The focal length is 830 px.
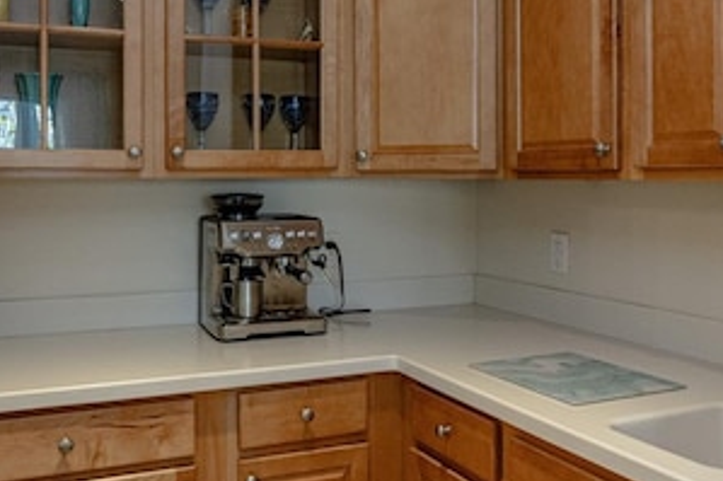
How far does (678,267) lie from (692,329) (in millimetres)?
153

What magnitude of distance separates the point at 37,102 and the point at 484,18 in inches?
46.2

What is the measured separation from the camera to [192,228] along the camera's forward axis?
8.11ft

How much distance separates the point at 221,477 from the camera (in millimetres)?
1961

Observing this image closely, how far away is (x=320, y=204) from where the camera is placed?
8.59 ft

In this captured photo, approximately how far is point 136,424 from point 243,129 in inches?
31.5

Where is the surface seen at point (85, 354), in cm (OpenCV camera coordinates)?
(-68, 28, 209)

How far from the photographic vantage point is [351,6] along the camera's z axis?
225 cm

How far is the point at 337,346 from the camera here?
86.9 inches

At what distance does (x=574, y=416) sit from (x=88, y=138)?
1310mm

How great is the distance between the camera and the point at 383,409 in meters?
2.11

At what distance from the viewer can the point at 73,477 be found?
1.83m

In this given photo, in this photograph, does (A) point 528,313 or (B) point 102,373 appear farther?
(A) point 528,313

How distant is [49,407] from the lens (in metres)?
1.77

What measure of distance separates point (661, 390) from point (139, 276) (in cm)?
145

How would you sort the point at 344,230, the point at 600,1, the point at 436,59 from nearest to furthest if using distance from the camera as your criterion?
the point at 600,1, the point at 436,59, the point at 344,230

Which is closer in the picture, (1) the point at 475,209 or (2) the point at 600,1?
(2) the point at 600,1

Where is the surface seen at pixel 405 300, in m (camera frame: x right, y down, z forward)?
(0.14, 0.19, 2.75)

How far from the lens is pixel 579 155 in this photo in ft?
6.26

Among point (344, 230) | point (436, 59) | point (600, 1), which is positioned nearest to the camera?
point (600, 1)

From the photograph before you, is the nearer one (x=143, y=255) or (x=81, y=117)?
(x=81, y=117)

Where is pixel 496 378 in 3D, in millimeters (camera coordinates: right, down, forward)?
(298, 298, 1860)

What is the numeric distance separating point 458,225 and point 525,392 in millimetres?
1136
